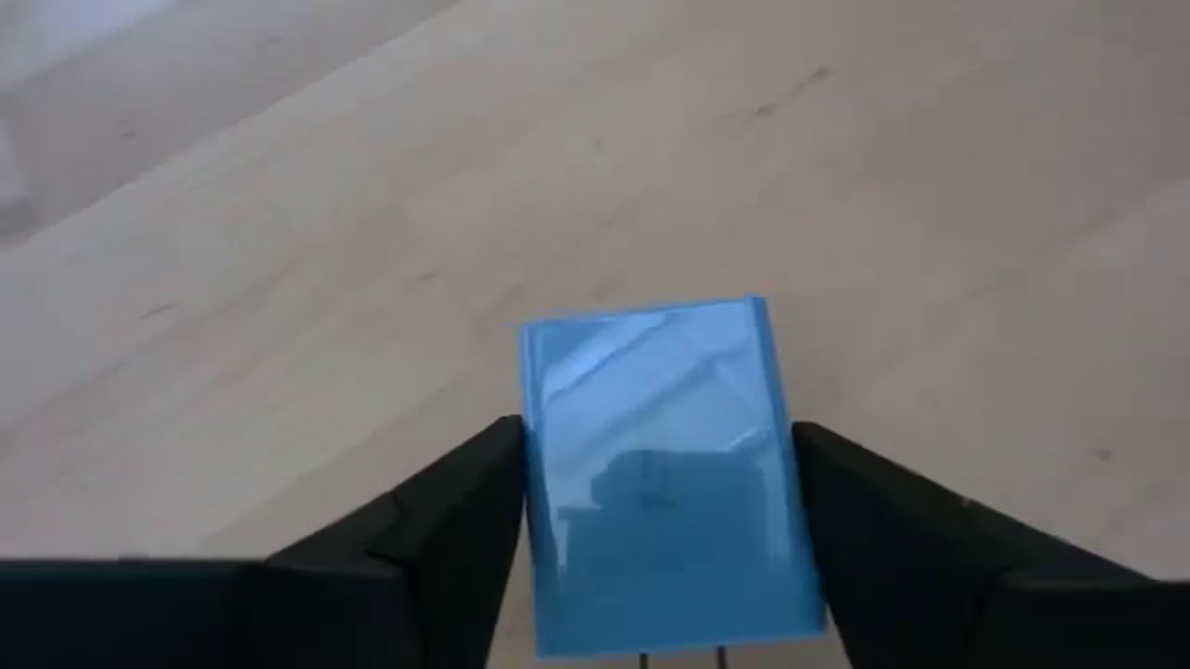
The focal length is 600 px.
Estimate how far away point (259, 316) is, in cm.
14.0
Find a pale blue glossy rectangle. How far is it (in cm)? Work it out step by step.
Location: (664, 463)
Endpoints: (529, 493), (795, 465)
Apparent size = √((795 - 529)² + (493 - 465)²) = 267 px
Physical size ≈ 4.3 cm
Distance from the camera = focal length × physical size / apparent size = 600 × 4.3 / 267 = 9.7 cm
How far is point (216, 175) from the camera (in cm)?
15.2
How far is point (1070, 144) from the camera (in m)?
0.138
